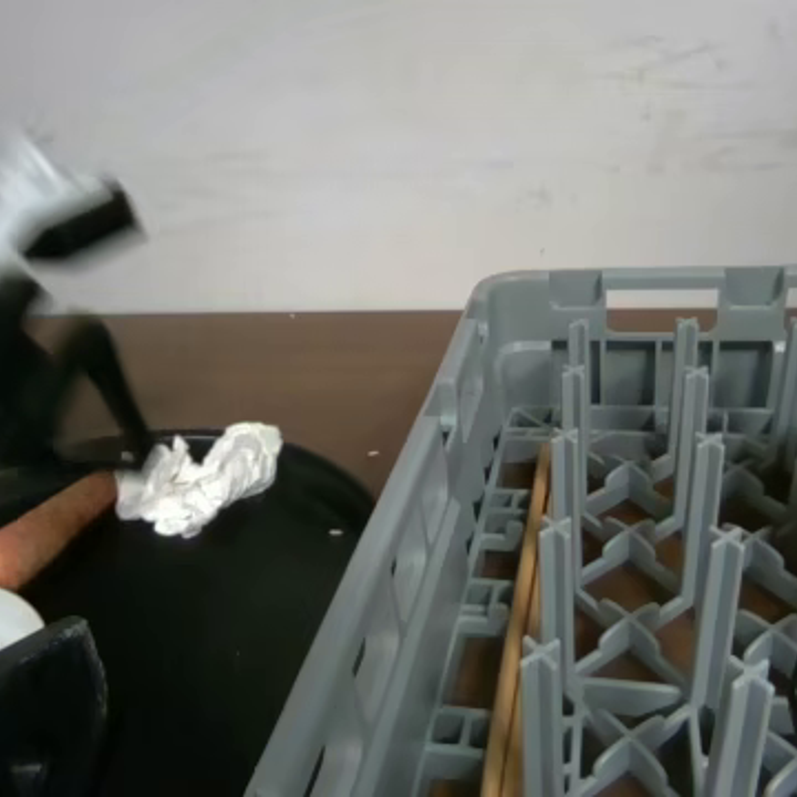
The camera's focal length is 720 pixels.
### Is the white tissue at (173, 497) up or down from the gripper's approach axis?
down

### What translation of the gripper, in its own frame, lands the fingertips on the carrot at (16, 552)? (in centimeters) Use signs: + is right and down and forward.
[-21.4, 15.1, 22.2]

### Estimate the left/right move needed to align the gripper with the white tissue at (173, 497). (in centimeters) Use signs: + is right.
-14.8

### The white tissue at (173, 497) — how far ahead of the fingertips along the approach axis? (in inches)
10.5

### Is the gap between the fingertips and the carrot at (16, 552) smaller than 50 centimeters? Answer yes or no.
Yes.

